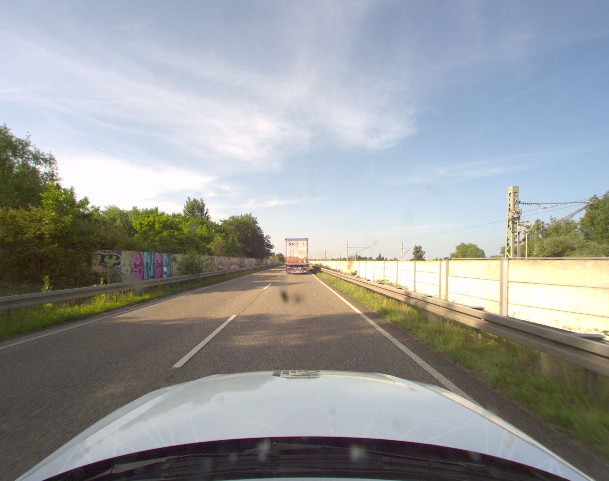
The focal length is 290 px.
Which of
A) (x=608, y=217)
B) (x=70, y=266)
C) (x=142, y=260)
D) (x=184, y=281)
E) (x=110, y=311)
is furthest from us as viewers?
(x=608, y=217)

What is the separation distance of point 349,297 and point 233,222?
51.1 m

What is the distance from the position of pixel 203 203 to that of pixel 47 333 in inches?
2442

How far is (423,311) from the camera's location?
7458mm

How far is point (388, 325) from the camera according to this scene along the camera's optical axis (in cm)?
682

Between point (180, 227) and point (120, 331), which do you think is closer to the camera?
point (120, 331)

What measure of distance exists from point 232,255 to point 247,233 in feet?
61.8

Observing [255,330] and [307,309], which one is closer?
[255,330]

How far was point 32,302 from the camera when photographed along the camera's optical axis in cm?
680

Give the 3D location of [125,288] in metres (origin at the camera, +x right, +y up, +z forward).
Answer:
(-6.86, -1.82, 10.70)

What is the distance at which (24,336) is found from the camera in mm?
5751

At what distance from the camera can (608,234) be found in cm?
5219

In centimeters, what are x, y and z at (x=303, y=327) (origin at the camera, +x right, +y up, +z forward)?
(-5, -199, 660)

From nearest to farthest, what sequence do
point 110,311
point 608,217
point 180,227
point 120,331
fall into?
point 120,331 → point 110,311 → point 180,227 → point 608,217

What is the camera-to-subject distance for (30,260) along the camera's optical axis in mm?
11313

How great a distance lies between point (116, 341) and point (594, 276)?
15309mm

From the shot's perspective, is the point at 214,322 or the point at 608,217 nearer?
the point at 214,322

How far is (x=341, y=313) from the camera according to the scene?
8.32 metres

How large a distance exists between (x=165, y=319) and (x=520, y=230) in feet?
58.0

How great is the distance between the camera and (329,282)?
1953cm

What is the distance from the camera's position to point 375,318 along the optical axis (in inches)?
298

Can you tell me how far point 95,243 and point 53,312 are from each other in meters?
6.53

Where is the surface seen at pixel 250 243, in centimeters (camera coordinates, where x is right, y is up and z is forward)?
(-1119, -58, 5946)
